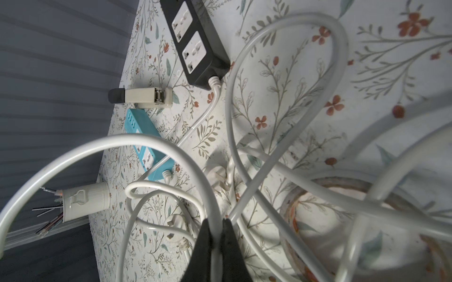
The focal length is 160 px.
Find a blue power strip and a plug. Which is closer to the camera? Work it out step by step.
Blue power strip: at (139, 123), depth ≈ 30.4 cm
Plug: at (200, 48), depth ≈ 18.4 cm
Comparison: 18.4 < 30.4
Closer: plug
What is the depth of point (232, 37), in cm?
19.1
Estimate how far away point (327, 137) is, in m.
0.130
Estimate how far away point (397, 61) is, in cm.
10.4
